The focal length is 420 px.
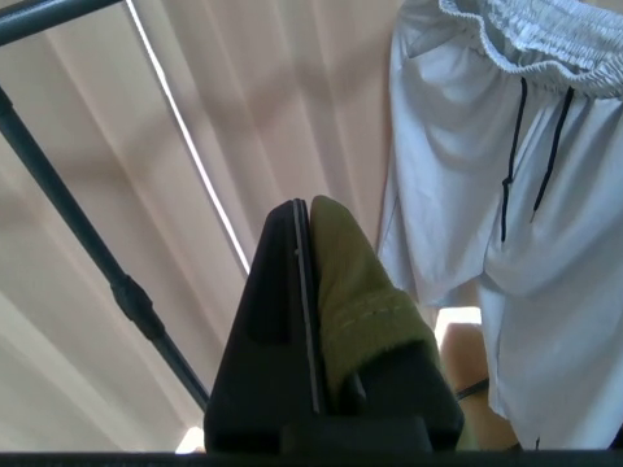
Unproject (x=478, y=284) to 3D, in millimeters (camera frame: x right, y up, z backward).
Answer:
(282, -88, -753)

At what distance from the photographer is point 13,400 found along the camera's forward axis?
906 millimetres

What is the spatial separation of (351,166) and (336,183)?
4.6cm

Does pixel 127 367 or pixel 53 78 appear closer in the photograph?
pixel 53 78

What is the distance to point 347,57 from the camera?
767mm

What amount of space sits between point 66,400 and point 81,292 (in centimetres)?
33.8

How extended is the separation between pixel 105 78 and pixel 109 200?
215 millimetres

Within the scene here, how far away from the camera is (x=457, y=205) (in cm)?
70.3

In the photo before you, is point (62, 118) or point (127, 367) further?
point (127, 367)

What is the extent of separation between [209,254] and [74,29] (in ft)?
1.57

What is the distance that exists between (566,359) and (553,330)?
0.140ft

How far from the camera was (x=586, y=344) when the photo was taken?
0.57 meters

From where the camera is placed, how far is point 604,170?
1.452 ft

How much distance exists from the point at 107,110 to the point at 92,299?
40.6cm

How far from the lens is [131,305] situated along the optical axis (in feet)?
1.55

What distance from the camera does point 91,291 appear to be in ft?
2.77

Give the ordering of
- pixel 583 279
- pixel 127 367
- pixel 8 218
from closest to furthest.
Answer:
pixel 583 279 < pixel 8 218 < pixel 127 367

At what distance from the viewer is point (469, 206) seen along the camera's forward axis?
2.214 feet

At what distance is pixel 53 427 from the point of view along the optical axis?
98.4 centimetres

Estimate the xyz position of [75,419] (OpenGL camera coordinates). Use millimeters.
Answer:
(-593, -470, -1024)

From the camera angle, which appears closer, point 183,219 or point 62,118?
point 62,118

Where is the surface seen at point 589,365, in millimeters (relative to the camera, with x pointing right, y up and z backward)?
(353, -168, -572)

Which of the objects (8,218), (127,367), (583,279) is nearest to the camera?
(583,279)
